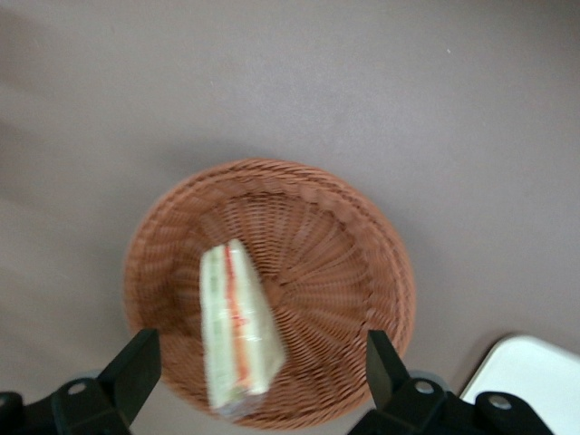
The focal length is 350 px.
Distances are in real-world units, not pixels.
Estimate the distance that separates the point at (407, 103) and the point at (548, 101). No need to be exact. Write numbers in words.

Fourteen centimetres.

Which sits closer to the camera, the point at (548, 101) or the point at (36, 318), in this frame?

The point at (548, 101).

The point at (2, 224): more than 85 centimetres from the lens or not?

No.

I want to know how far the point at (407, 103) is from the camera. No need to be exact. Write numbers in words.

Thirty-five centimetres.

What distance separates the point at (56, 178) from the camera? No need to be exact. Write numbers in words.

Thirty-nine centimetres.

So how far away from us is the point at (454, 242) in this picture? No need to be exact. Write numbers in words.

Thirty-eight centimetres.

